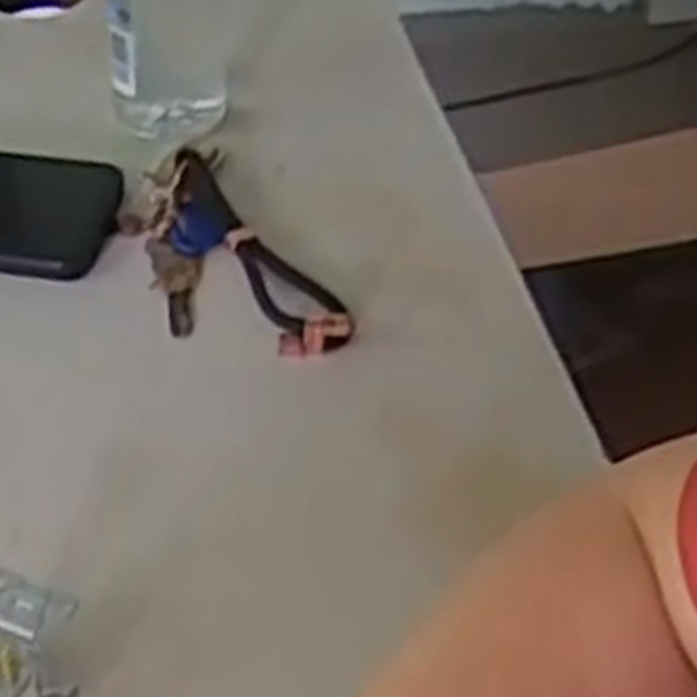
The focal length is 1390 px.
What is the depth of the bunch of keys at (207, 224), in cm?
60.7
